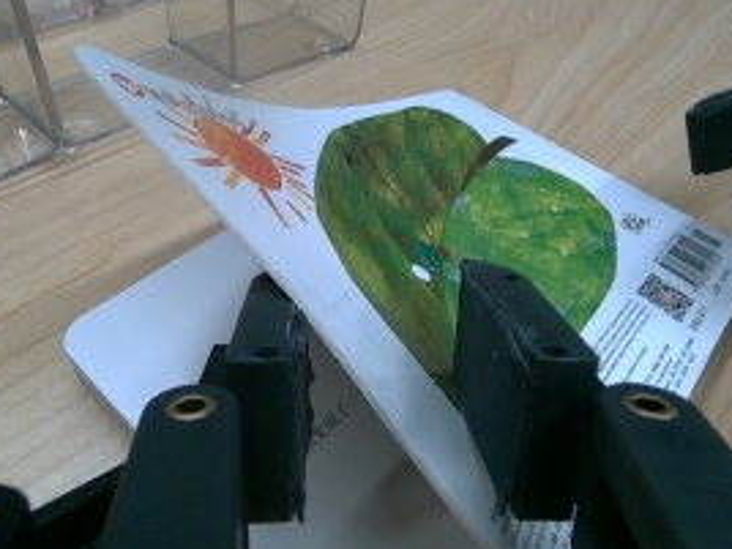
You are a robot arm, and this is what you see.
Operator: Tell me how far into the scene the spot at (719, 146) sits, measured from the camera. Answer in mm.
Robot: 198 millimetres
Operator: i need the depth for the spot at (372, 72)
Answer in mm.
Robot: 288 millimetres
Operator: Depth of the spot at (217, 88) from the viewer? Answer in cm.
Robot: 25.5 centimetres
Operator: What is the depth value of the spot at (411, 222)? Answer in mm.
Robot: 162 millimetres
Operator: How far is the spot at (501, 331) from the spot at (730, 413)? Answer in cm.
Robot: 13.4 centimetres
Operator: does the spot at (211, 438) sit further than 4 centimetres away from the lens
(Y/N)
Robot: Y
